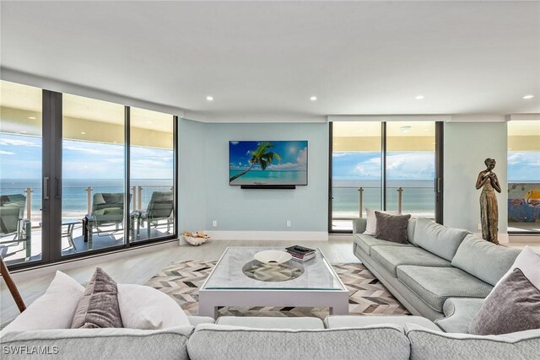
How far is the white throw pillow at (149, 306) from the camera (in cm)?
106.4
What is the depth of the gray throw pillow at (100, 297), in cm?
100.8
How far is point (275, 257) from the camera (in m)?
2.467
